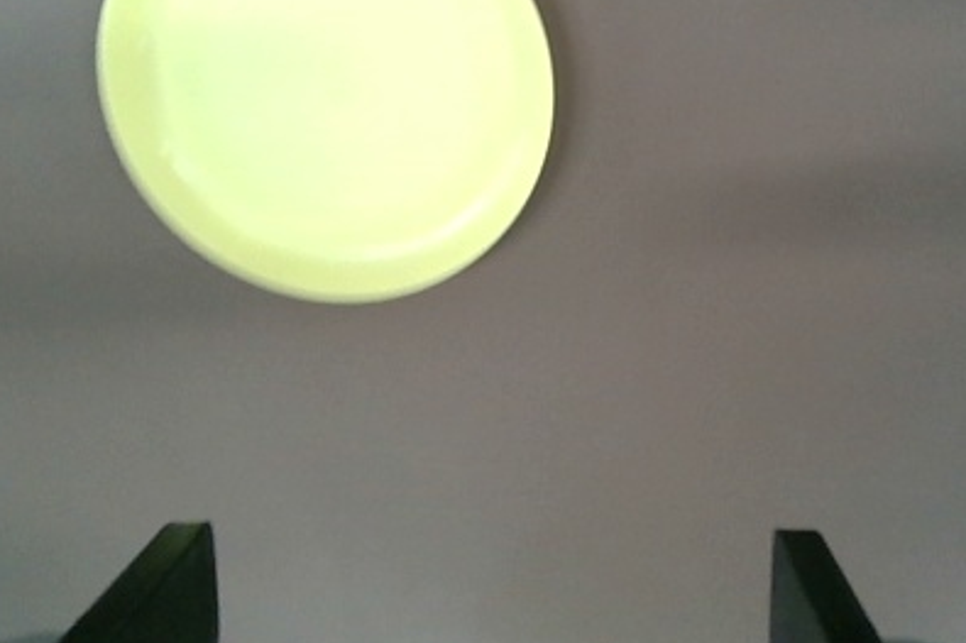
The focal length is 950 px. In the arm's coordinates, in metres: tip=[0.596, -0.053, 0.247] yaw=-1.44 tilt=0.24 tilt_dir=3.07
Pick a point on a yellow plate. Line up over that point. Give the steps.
Yellow plate: at (328, 81)
Where the gripper would land: (563, 144)
Error right in the image ≈ -0.098 m
Error up in the image ≈ 0.028 m
Image right, in the arm's axes = (cos(yaw), sin(yaw)) = (cos(-1.44), sin(-1.44)) = (0.130, -0.991)
Image up, in the arm's axes = (-sin(yaw), cos(yaw)) = (0.991, 0.130)
Move = error right × image right + error up × image up = -0.098 × (0.130, -0.991) + 0.028 × (0.991, 0.130) = (0.015, 0.101) m
New position = tip + move = (0.596, -0.053) + (0.015, 0.101) = (0.611, 0.048) m
Distance to move = √(0.015² + 0.101²) = 0.102 m
Lined up already (within 0.02 m)? 0.102 ≥ 0.02, so no
